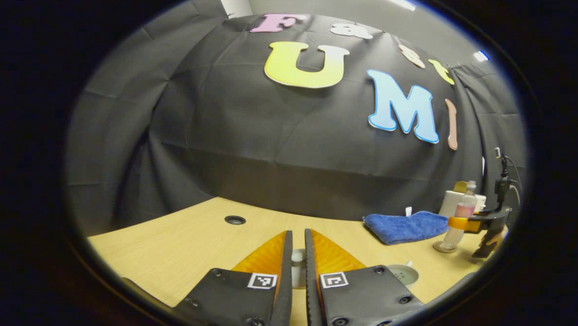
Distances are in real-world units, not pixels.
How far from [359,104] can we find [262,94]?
0.360 m

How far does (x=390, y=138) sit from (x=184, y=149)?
2.596ft

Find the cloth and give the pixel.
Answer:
[406, 227]

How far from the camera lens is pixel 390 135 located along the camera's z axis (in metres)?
0.480

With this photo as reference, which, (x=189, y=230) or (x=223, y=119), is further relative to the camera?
(x=223, y=119)

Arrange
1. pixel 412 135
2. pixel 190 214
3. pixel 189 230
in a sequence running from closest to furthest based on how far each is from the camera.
pixel 189 230, pixel 190 214, pixel 412 135

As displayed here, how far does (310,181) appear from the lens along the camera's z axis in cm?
50.7

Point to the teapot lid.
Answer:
(298, 268)

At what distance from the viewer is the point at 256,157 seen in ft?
1.673

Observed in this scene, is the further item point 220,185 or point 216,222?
point 220,185

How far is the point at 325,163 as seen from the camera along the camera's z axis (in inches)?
19.63

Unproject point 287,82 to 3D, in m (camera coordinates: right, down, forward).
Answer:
(-0.008, -0.336, 0.501)

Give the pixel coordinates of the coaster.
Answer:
(441,249)

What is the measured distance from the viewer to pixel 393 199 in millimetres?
483

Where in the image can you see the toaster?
[453,203]

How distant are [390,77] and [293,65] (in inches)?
17.10

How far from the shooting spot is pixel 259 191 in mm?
531

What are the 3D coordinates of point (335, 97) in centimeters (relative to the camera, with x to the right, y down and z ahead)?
(16.7, -27.4, 50.2)

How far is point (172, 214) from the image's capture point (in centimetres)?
30.4

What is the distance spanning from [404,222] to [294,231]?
383 millimetres

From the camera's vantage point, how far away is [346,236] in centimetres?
37.5
